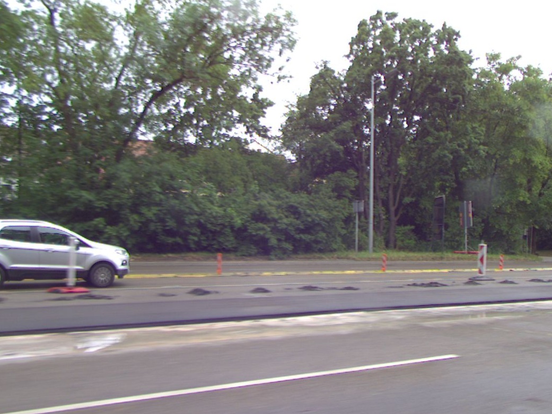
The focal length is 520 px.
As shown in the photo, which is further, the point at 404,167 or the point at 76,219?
the point at 404,167

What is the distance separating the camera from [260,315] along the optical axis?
9612mm

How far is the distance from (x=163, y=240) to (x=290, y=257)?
24.3ft

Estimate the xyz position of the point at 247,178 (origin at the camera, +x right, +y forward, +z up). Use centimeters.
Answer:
(-165, 3095, 161)

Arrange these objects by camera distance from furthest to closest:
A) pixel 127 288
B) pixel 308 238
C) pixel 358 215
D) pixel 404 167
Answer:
1. pixel 404 167
2. pixel 358 215
3. pixel 308 238
4. pixel 127 288

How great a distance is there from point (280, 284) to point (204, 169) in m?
15.6

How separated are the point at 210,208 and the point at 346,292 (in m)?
13.8

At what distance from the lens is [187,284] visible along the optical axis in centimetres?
1351

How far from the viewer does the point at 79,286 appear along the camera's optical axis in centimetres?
1209

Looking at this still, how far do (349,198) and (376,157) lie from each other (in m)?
5.81

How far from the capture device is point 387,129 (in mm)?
33184

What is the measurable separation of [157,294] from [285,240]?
1630cm

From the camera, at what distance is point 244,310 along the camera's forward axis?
9732 millimetres

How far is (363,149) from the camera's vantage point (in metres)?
32.1

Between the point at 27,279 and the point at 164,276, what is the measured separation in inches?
146

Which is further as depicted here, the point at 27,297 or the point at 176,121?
the point at 176,121

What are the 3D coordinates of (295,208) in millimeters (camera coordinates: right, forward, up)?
(1074, 28100, -70)

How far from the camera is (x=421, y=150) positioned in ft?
130

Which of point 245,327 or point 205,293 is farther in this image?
point 205,293

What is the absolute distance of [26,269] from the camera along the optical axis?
12.4 meters

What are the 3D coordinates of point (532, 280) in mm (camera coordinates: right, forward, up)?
(8594, 17305, -2353)

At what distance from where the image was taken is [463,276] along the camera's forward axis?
61.9 feet

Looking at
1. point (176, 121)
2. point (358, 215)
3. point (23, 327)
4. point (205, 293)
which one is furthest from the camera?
point (176, 121)
